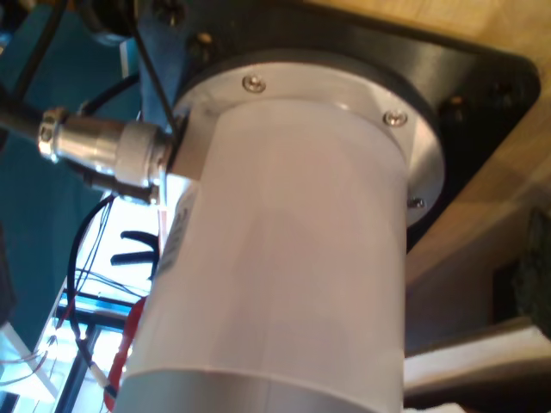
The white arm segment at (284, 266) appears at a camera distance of 6.0 in.
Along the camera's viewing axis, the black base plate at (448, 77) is 7.2 in out.
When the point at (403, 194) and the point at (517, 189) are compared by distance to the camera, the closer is the point at (403, 194).
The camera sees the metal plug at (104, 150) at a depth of 7.9 in.
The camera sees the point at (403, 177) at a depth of 8.0 in.
